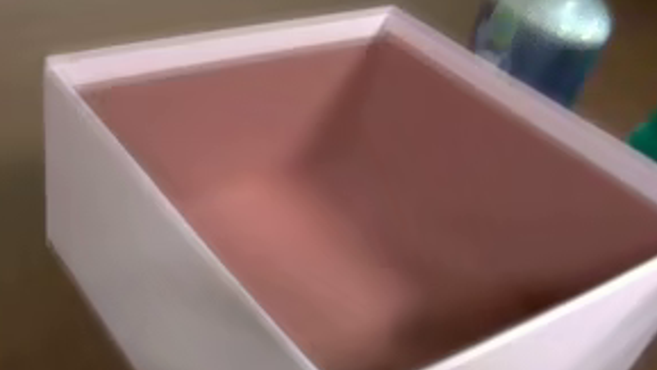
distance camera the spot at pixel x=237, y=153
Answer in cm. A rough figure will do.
~38 centimeters
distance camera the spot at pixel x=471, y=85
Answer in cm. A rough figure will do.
~37 centimeters
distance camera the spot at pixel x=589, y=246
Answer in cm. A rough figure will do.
~34 centimeters
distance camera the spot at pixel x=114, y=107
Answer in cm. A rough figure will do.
~31 centimeters
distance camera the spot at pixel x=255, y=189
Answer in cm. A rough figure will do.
~40 centimeters
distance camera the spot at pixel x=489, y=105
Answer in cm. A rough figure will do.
~36 centimeters
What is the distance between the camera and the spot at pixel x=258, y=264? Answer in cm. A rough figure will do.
~35 centimeters
